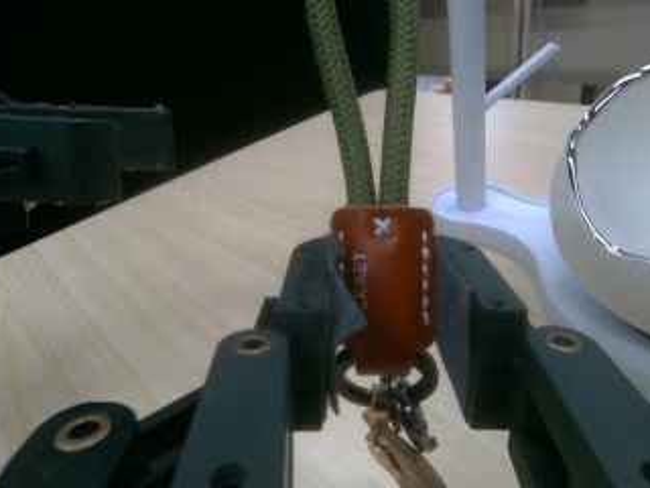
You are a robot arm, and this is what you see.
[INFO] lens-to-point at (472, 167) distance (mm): 283
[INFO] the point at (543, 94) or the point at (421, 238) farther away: point at (543, 94)
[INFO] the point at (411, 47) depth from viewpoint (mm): 84
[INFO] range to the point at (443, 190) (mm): 327
